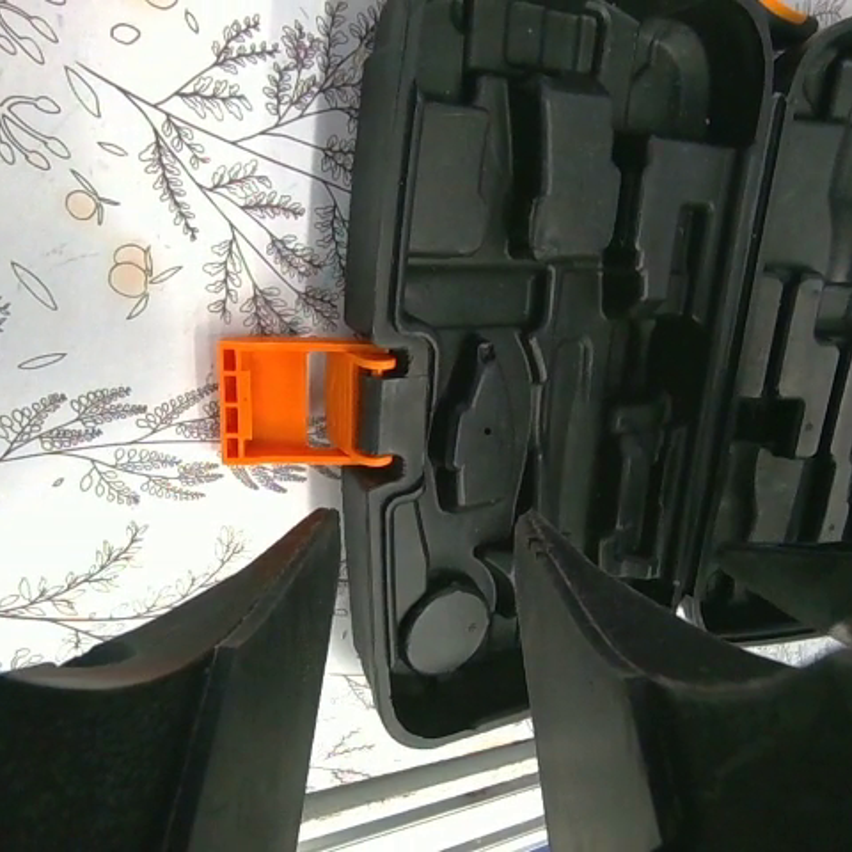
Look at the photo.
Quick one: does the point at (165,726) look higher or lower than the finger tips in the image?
Lower
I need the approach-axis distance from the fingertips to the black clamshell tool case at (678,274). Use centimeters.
11.7 cm
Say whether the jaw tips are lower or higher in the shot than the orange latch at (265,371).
Lower
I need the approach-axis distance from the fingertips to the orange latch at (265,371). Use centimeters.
6.0 cm
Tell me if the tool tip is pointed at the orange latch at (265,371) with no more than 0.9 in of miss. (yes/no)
No
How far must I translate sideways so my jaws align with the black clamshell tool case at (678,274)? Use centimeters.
Right 8.8 cm
